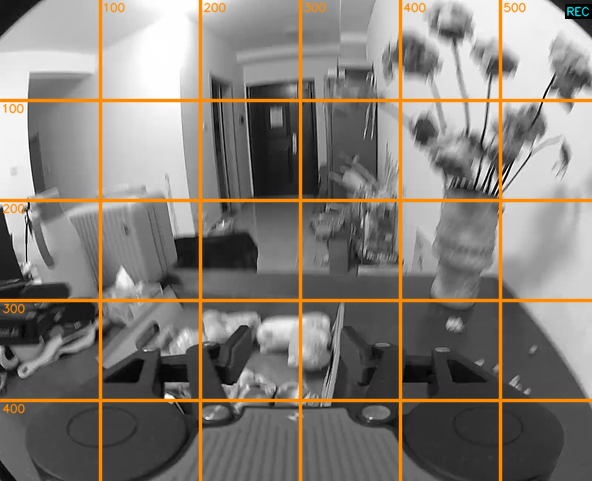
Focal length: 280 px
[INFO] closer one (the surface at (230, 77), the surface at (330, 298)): surface at (330, 298)
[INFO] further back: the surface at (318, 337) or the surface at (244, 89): surface at (244, 89)
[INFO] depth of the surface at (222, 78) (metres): 3.2
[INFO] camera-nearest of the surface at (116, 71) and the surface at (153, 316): surface at (153, 316)
